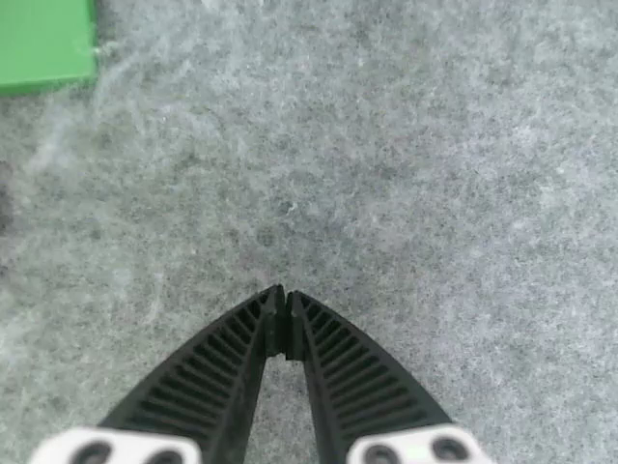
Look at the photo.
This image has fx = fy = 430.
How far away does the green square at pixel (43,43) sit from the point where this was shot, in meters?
Around 0.126 m.

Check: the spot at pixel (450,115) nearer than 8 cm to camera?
no

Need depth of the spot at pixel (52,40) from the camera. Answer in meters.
Estimated at 0.127 m.

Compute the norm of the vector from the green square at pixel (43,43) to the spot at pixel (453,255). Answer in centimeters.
My estimate is 14.2 cm.

